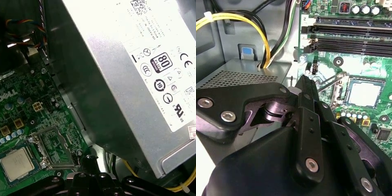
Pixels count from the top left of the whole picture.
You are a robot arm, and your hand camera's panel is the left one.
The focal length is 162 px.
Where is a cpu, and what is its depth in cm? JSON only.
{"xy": [16, 163], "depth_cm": 19.6}
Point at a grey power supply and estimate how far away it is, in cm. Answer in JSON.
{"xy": [141, 81], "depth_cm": 8.6}
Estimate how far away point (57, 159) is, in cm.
20.9
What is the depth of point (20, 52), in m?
0.188
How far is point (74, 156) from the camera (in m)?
0.211
